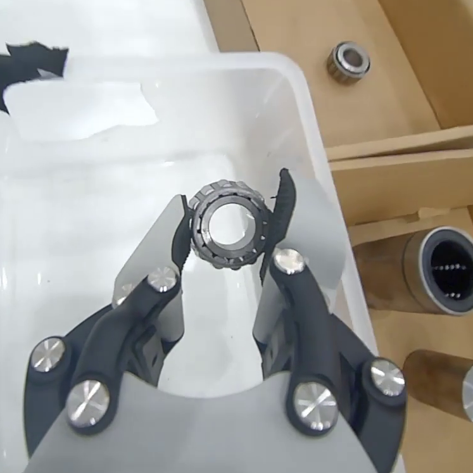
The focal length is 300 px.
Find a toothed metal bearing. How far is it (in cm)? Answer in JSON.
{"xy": [221, 194], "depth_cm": 12.1}
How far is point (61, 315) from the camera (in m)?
0.188
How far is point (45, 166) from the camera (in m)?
0.210
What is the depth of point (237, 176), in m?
0.233
